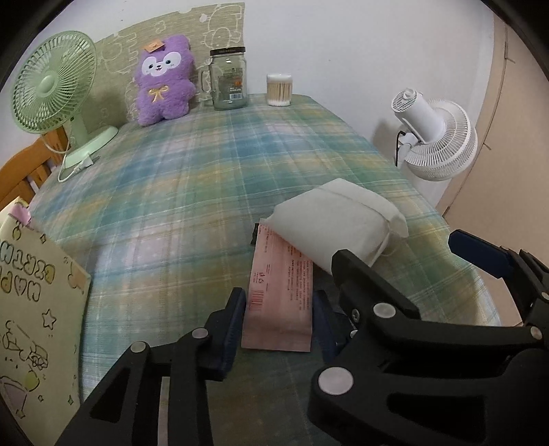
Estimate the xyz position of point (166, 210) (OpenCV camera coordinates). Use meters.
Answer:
(-0.103, -0.027, 0.176)

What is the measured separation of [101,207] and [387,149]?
0.845 m

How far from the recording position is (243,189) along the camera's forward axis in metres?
0.194

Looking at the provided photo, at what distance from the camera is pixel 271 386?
0.095 metres

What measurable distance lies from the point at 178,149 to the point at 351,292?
286 mm

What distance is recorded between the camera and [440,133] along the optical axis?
1.298 ft

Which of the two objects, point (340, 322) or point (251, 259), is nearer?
point (340, 322)

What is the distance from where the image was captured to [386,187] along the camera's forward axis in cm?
20.7

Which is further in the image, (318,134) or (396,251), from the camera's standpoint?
(318,134)

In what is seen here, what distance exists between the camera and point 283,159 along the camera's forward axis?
0.758 ft

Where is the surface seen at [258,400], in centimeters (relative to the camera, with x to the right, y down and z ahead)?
(-1.0, 8.6, 8.9)

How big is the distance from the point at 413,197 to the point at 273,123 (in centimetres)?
24.0

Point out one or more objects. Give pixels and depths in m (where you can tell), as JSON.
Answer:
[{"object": "plaid tablecloth", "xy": [192, 192], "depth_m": 0.191}, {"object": "glass mug jar", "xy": [228, 81]}, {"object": "printed paper gift bag", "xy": [31, 309]}, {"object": "white fan", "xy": [436, 137], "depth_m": 0.409}, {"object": "green desk fan", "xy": [51, 86]}, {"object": "purple plush toy", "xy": [163, 82], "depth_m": 0.291}]

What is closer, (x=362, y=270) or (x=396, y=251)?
(x=362, y=270)

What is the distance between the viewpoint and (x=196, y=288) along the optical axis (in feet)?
0.429

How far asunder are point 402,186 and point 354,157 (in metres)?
0.073

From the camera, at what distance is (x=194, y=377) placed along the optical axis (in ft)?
0.173

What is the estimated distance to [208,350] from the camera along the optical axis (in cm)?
6.9
